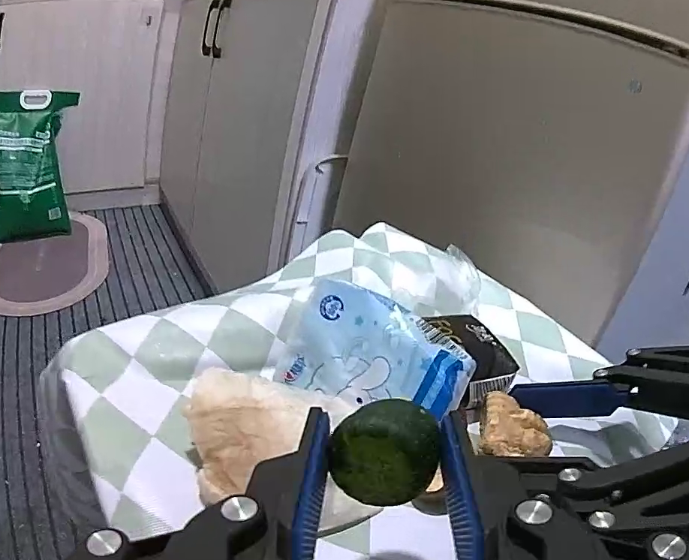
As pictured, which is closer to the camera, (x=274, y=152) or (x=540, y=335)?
(x=540, y=335)

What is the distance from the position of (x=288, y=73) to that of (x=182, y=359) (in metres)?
0.521

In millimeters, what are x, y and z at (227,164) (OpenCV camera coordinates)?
(-221, -219, 832)

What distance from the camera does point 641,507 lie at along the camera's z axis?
9.7 centimetres

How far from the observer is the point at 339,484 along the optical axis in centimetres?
11.4

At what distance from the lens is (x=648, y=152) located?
28.8 cm

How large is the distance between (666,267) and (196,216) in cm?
95.1

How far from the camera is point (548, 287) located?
38.9cm

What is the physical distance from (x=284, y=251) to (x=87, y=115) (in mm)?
928

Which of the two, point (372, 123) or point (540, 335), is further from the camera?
point (372, 123)

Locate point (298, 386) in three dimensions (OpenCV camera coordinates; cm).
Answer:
(-2.0, 4.6, 19.5)

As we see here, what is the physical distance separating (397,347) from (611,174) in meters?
0.263

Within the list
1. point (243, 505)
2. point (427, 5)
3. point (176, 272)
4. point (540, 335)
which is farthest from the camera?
point (176, 272)

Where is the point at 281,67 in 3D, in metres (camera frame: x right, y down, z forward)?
(-0.098, -0.313, 0.627)

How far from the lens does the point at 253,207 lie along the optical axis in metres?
0.746

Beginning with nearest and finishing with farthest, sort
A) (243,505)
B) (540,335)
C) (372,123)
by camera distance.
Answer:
(243,505)
(540,335)
(372,123)

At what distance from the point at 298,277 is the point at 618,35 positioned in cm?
31.8

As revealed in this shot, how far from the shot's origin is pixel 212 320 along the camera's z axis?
226mm

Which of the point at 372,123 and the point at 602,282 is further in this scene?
the point at 372,123

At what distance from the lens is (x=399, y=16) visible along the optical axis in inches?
19.71

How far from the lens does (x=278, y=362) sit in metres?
0.202

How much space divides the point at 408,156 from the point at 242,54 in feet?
1.425

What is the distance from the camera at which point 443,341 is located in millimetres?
182
